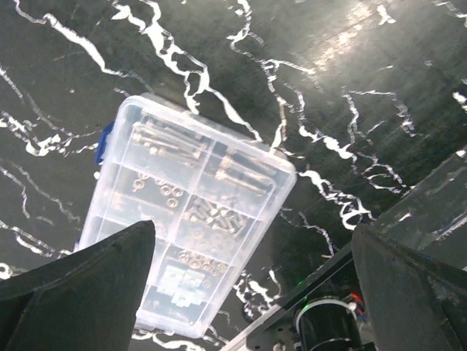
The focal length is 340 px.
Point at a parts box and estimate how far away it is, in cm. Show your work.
Location: (190, 209)
Edge pixels: (95, 188), (249, 258)
Apparent size = sqrt((249 - 95)^2 + (258 - 188)^2) = 169 px
Physical size: about 13.5 cm
Depth = focal length * physical size / apparent size = 340 * 13.5 / 169 = 27.2 cm
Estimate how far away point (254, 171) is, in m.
0.26
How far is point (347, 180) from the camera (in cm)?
30.2
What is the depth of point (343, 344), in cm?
29.1
